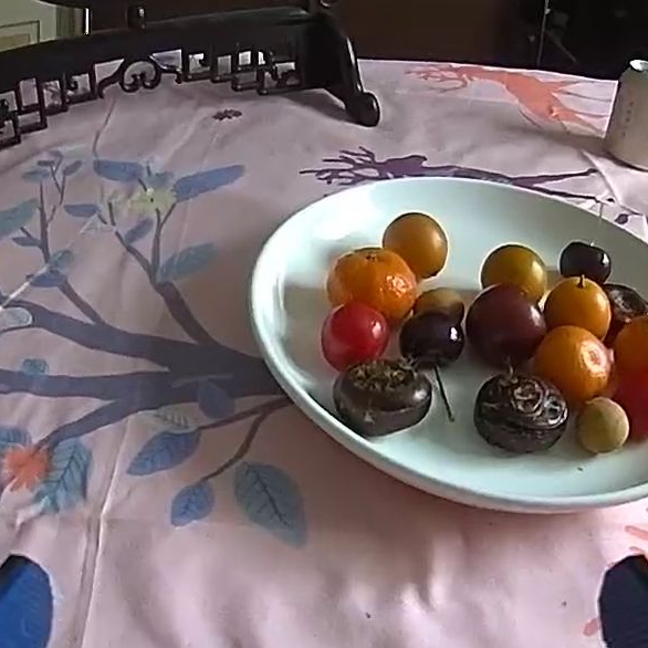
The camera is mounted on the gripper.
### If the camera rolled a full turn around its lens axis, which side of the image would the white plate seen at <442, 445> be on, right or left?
Right.

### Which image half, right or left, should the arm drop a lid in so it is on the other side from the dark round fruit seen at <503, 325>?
Left.

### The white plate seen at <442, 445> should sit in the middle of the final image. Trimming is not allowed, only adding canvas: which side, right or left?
Right.

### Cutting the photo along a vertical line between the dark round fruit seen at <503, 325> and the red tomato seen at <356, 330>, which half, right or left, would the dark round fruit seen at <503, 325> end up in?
Right.

